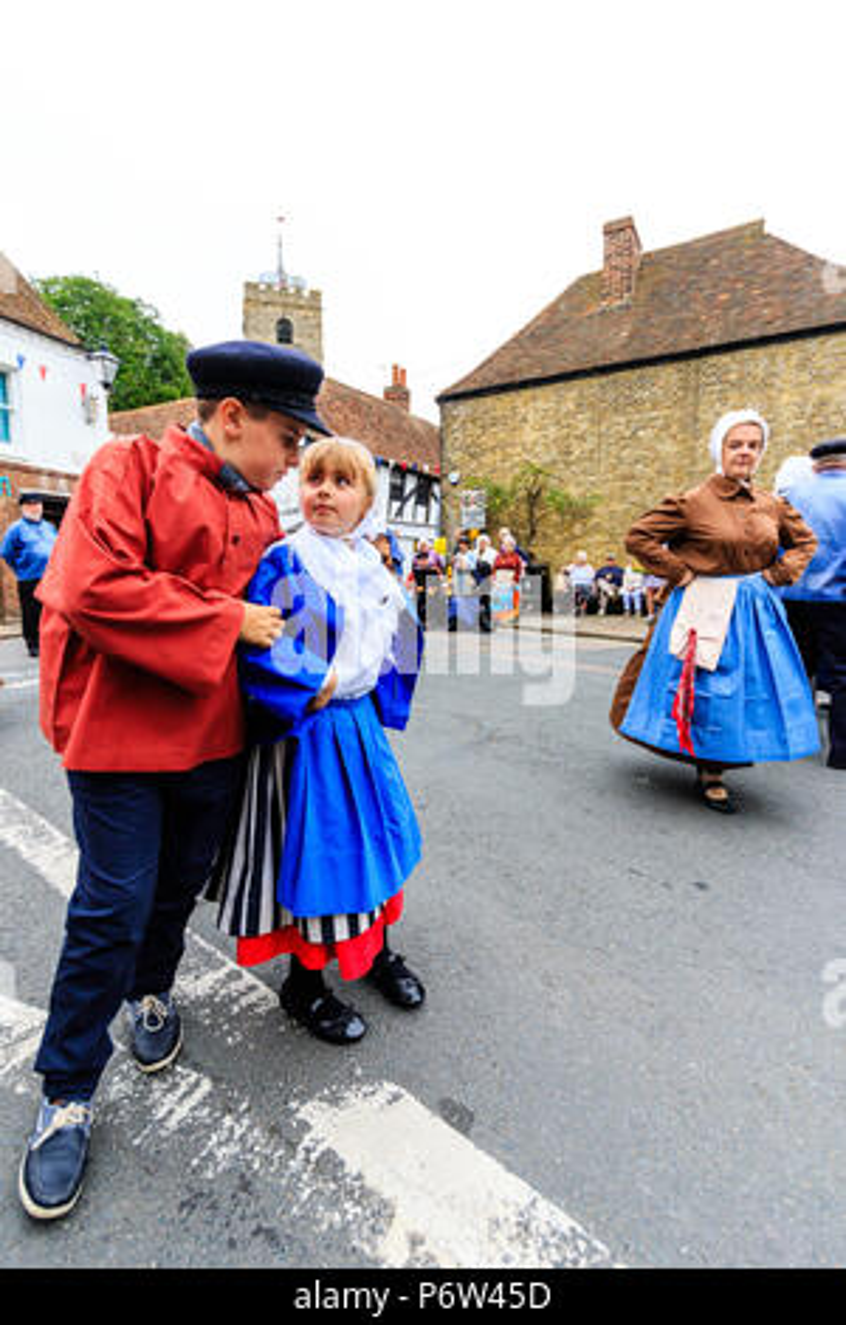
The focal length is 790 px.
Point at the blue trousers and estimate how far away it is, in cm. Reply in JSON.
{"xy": [128, 903], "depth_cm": 133.1}
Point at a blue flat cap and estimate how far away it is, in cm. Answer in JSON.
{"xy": [260, 379], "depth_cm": 136.2}
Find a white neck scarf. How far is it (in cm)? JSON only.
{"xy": [353, 601], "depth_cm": 157.0}
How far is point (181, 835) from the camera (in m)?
1.462
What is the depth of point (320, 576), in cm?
152.9
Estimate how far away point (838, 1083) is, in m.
1.537
